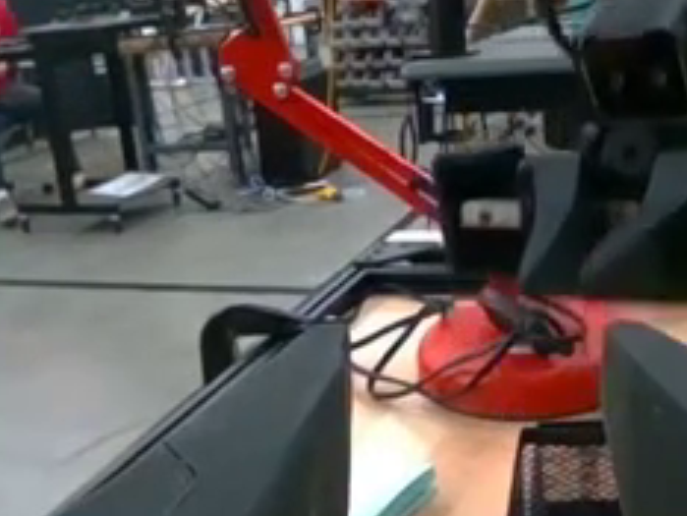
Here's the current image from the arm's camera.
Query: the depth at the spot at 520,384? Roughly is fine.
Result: approx. 59 centimetres
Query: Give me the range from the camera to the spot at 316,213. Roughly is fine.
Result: approx. 432 centimetres
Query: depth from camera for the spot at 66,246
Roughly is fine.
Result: approx. 419 centimetres
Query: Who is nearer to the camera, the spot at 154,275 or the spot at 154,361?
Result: the spot at 154,361
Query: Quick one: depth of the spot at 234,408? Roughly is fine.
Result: approx. 8 centimetres
